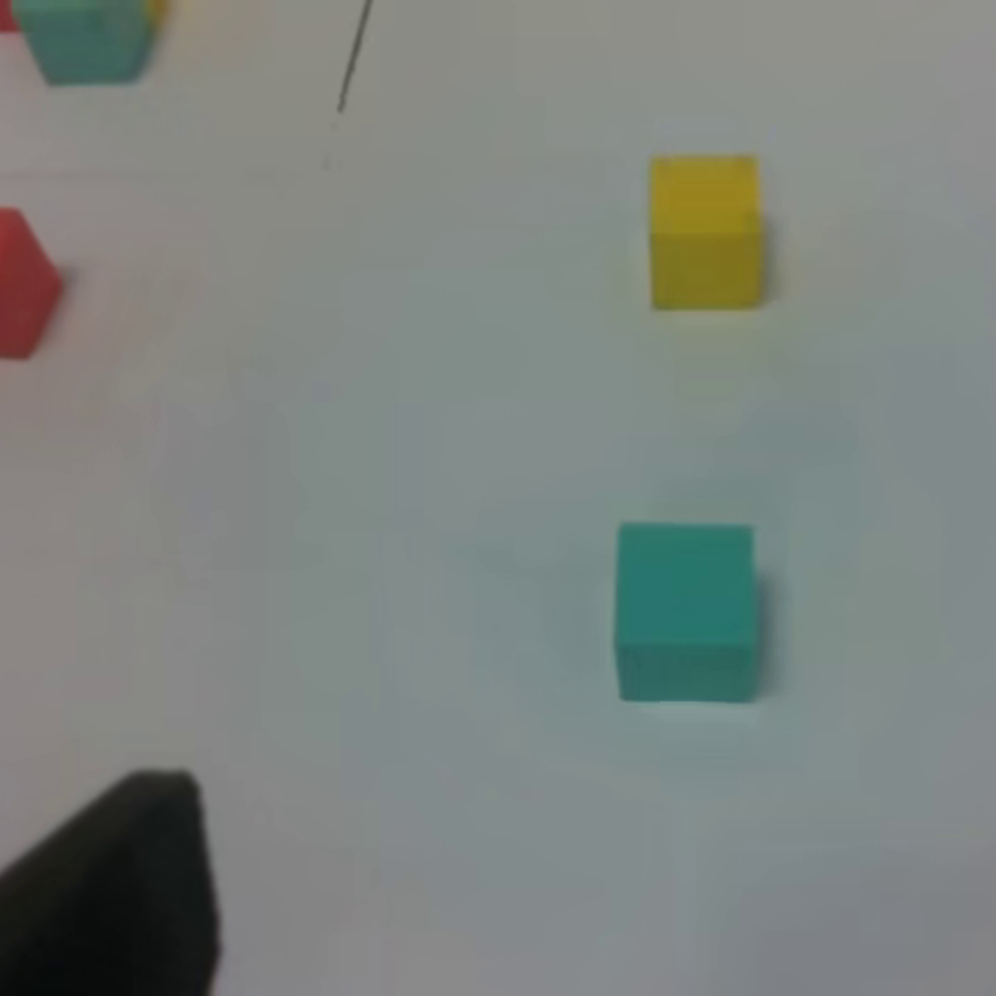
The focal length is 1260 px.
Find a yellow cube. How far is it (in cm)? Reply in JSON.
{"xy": [702, 231], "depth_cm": 44.5}
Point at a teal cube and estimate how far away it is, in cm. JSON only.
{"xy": [687, 606], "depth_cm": 36.0}
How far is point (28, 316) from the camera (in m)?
0.473
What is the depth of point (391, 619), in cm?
40.3
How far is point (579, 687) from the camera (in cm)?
38.5
